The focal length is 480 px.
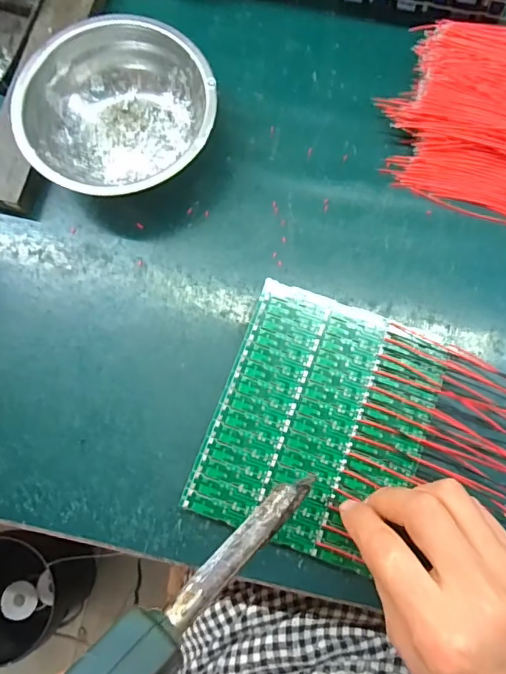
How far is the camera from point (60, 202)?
359 mm

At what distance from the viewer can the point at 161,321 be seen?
33.2 cm

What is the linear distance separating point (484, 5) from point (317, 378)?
0.296 meters

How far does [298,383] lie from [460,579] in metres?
0.140

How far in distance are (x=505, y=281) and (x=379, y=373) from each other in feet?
0.367

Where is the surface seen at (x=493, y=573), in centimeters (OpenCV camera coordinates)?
(10.6, 10.4, 19.7)

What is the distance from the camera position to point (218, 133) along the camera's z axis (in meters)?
0.361

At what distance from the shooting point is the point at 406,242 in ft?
1.073

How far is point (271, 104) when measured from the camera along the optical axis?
36.3cm

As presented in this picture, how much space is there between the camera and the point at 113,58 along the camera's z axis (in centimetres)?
35.6

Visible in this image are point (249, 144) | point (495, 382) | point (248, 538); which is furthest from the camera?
point (249, 144)

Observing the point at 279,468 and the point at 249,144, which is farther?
the point at 249,144

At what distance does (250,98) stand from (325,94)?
5.5 centimetres

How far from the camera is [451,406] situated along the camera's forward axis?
0.285 m

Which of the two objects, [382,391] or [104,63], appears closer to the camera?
[382,391]

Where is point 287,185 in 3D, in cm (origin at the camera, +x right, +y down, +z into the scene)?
(2.6, -10.7, 34.5)

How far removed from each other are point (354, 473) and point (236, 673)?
0.600ft

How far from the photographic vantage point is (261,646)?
1.104 feet

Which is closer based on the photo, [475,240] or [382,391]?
[382,391]

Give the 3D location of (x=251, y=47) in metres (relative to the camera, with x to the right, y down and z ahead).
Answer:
(0.001, -0.217, 0.374)

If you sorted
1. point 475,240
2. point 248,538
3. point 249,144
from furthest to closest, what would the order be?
point 249,144
point 475,240
point 248,538

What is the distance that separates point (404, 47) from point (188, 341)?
0.271 meters

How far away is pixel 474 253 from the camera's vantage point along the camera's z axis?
319 mm
